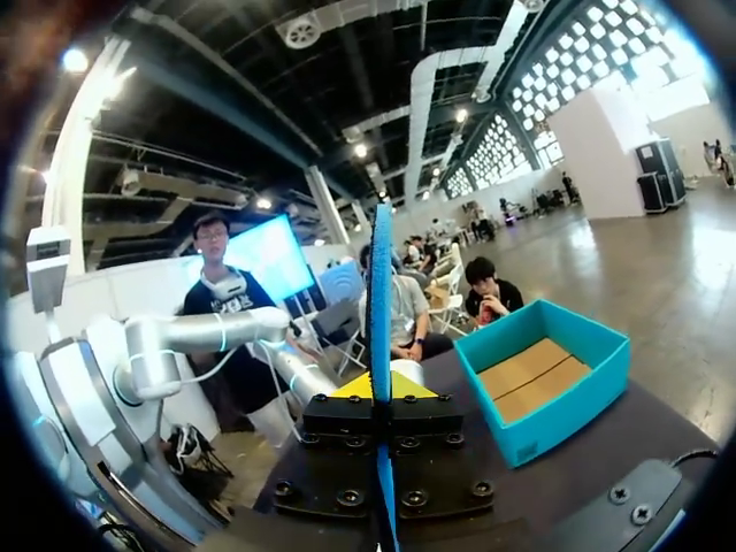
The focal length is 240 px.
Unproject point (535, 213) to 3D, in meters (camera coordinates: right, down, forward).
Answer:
(4.694, -2.153, 6.262)

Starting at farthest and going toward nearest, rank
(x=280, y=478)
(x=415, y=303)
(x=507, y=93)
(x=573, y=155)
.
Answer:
(x=507, y=93) > (x=573, y=155) > (x=415, y=303) > (x=280, y=478)

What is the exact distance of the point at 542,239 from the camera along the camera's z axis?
4.620 metres

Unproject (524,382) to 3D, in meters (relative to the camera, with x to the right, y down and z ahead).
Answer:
(0.362, 0.257, 0.510)

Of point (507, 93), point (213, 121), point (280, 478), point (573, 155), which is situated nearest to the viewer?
point (280, 478)

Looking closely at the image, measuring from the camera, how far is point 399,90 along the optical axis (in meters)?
4.488

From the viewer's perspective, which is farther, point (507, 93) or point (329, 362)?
point (507, 93)

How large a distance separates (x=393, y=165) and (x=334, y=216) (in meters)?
3.203

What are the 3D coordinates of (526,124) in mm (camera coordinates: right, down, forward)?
(4175, -4647, 5095)

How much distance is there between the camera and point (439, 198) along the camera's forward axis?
24.877 ft

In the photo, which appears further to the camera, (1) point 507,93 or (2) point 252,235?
(1) point 507,93

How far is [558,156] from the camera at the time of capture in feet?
15.443

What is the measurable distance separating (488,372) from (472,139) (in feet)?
28.842

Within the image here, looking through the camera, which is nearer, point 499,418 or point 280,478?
point 499,418

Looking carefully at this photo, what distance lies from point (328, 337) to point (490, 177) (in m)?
7.334

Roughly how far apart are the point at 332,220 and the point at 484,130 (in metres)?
5.913

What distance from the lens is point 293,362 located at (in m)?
0.599

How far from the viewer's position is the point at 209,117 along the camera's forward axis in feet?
8.832

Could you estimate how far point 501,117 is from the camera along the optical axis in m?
5.664

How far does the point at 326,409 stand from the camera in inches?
3.03

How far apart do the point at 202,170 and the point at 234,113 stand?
1.570 m

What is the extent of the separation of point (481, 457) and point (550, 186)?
772.4 centimetres

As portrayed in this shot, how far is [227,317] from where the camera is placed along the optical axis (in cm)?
53.6
